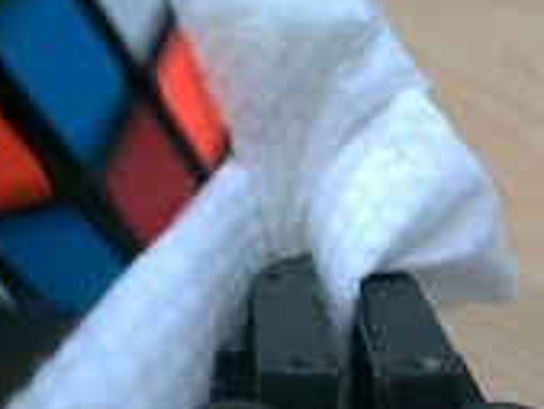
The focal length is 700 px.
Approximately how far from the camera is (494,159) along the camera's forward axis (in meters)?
0.27

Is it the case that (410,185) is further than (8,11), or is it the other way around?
(410,185)

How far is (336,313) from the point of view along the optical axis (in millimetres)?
95

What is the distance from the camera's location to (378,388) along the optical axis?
2.92 inches

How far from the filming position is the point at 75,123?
0.280ft

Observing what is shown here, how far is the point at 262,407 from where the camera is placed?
71 mm

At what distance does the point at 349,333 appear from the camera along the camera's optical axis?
0.303 ft

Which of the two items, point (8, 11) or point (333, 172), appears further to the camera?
point (333, 172)

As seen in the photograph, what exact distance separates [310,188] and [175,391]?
0.133 feet

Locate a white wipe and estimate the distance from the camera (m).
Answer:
(349, 178), 0.108 m

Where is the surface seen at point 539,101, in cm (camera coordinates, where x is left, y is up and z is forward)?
(-10.8, 4.1, 28.9)

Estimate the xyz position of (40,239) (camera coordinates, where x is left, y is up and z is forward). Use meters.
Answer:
(0.029, -0.005, 0.088)

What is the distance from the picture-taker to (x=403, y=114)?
0.12 meters

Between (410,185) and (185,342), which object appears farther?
(410,185)

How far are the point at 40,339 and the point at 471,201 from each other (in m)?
0.07

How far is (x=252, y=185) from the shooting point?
4.32 inches

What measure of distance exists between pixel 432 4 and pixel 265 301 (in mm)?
302

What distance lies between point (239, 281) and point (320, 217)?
17 mm
